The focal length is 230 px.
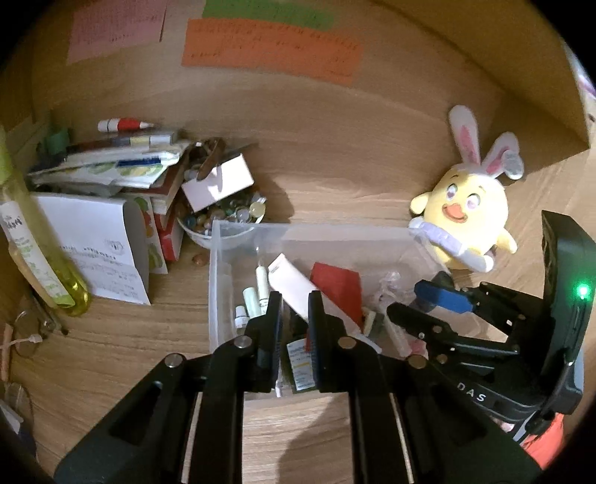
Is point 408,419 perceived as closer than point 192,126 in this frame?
Yes

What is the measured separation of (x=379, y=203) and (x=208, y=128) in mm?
304

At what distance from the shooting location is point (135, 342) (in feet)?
0.559

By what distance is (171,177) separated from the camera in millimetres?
192

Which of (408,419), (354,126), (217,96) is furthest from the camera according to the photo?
(354,126)

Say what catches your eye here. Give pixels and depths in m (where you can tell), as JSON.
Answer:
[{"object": "yellow bunny-eared plush", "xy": [466, 212], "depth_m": 0.278}, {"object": "clear plastic bin", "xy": [220, 261]}, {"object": "red box", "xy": [337, 283], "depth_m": 0.239}, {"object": "white tube", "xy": [294, 287], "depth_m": 0.211}, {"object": "yellow-green bottle", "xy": [34, 242]}]

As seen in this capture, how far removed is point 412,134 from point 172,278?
0.391 m

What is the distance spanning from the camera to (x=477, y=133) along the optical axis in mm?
261

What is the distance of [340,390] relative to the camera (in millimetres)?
66

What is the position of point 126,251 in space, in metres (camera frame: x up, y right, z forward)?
(-0.009, -0.140, 0.150)

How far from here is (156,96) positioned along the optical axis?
19.0 cm

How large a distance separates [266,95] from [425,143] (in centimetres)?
26.3

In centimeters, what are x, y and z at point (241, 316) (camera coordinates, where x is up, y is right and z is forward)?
(-7.2, -5.4, 20.7)

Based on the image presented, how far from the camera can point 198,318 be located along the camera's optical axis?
0.211 meters

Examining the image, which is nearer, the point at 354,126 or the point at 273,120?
the point at 273,120

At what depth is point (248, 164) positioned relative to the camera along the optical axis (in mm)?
289

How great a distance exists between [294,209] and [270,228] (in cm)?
14.2

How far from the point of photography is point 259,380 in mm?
68
